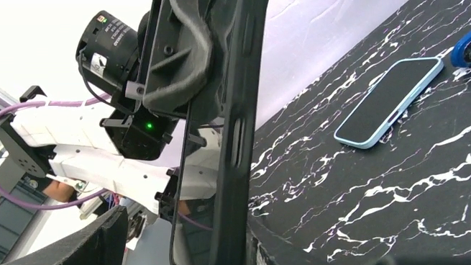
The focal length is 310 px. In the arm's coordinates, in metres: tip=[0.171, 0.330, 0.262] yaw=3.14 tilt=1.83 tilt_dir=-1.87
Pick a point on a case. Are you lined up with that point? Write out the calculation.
Case: pixel (233, 129)
Where the gripper would land if lowered vertically: below the image
Gap right in the image ≈ 0.050 m
Gap up in the image ≈ -0.020 m (measured parallel to the ground, though from here the point appears above the landing spot)
Image right, in the arm's axes = (cos(yaw), sin(yaw)) = (cos(3.14), sin(3.14)) = (-1.000, 0.002)
Image up, in the arm's axes = (-sin(yaw), cos(yaw)) = (-0.002, -1.000)
Move = gap right × image right + gap up × image up = 0.050 × (-1.000, 0.002) + (-0.020) × (-0.002, -1.000) = (-0.050, 0.020) m
New position = tip + move = (0.171, 0.330) + (-0.050, 0.020) = (0.121, 0.350) m
Distance to move = √((-0.050)² + 0.020²) = 0.054 m
Lined up (within 0.02 m)? 0.054 ≥ 0.02, so no
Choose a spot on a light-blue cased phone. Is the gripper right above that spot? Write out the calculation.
Light-blue cased phone: pixel (390, 100)
Where the gripper would land if lowered vertically: below the image
Gap right in the image ≈ 0.181 m
Gap up in the image ≈ 0.294 m
Image right, in the arm's axes = (cos(yaw), sin(yaw)) = (cos(3.14), sin(3.14)) = (-1.000, 0.002)
Image up, in the arm's axes = (-sin(yaw), cos(yaw)) = (-0.002, -1.000)
Move = gap right × image right + gap up × image up = 0.181 × (-1.000, 0.002) + 0.294 × (-0.002, -1.000) = (-0.182, -0.294) m
New position = tip + move = (0.171, 0.330) + (-0.182, -0.294) = (-0.011, 0.036) m
Distance to move = √((-0.182)² + (-0.294)²) = 0.346 m
Lined up (within 0.02 m)? 0.346 ≥ 0.02, so no
